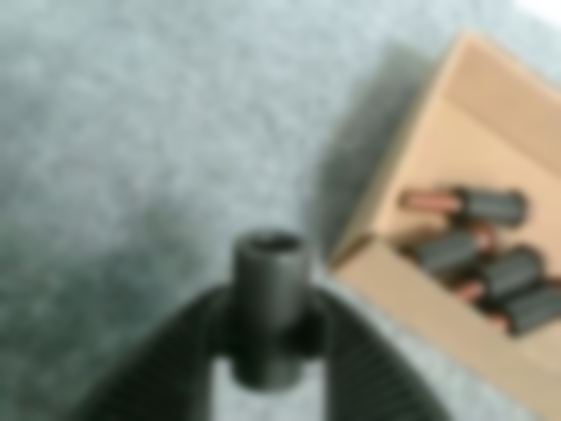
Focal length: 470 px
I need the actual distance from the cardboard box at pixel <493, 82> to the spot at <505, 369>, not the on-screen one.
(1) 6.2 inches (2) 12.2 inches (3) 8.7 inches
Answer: 1
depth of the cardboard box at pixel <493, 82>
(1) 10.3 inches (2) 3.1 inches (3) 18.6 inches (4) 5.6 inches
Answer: 1
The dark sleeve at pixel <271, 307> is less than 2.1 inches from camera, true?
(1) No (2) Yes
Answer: 1
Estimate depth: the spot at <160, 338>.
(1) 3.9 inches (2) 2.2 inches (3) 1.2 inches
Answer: 1
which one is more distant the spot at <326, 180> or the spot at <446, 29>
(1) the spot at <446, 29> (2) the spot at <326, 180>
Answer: 1
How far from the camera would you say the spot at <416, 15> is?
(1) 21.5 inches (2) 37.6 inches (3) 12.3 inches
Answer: 3
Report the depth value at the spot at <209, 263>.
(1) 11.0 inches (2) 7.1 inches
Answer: 2
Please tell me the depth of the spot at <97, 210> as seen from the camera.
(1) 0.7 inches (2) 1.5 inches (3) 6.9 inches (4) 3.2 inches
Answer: 3
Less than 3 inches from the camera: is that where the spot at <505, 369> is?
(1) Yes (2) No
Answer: 2
